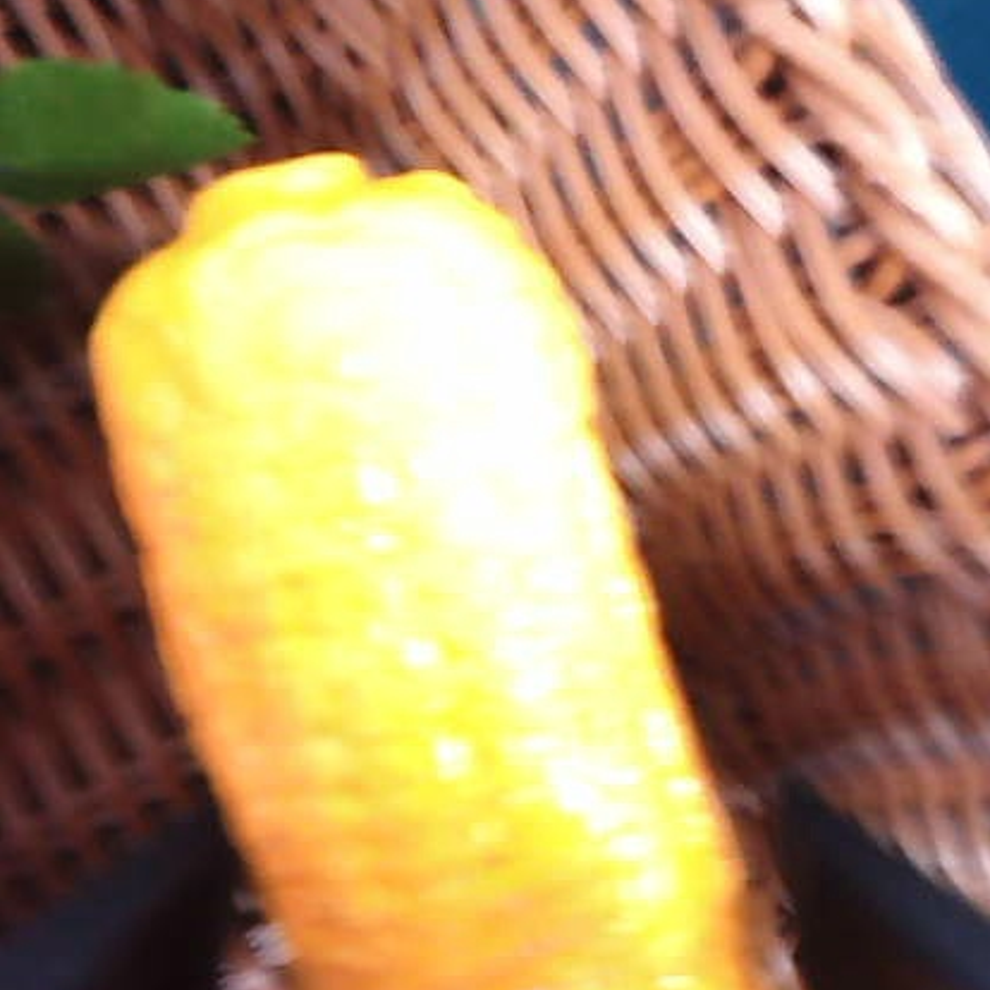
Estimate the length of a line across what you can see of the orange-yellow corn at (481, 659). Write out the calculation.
Physical size ≈ 4.5 cm
Endpoints: (194, 747), (656, 607)
Size in pixels = √((656 - 194)² + (747 - 607)²) = 483 px
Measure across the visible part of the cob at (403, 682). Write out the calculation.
Physical size ≈ 4.5 cm
Endpoints: (193, 746), (656, 607)
Size in pixels = √((656 - 193)² + (746 - 607)²) = 483 px
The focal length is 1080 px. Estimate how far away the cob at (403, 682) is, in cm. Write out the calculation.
Depth = focal length · physical size / size in pixels = 1080 · 4.5 / 483 = 10.1 cm
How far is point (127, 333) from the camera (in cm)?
9.4
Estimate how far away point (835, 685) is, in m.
0.127
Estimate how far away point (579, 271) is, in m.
0.123
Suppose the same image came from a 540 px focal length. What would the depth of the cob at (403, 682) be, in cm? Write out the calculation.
Depth = focal length · physical size / size in pixels = 540 · 4.5 / 483 = 5.0 cm
